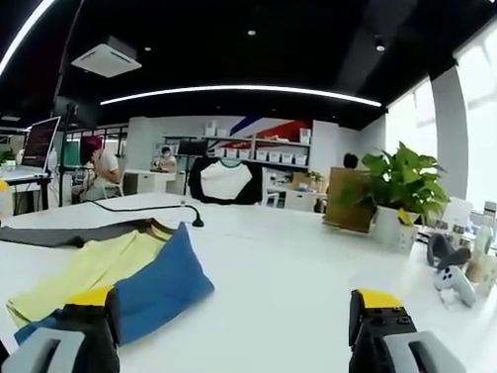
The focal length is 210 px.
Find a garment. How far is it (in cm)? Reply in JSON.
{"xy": [220, 183], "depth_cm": 129.6}
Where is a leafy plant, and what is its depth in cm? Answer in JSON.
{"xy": [402, 178], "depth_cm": 50.2}
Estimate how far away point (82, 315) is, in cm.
6.3
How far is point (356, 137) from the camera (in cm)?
468.8
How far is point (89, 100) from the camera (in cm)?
173.5
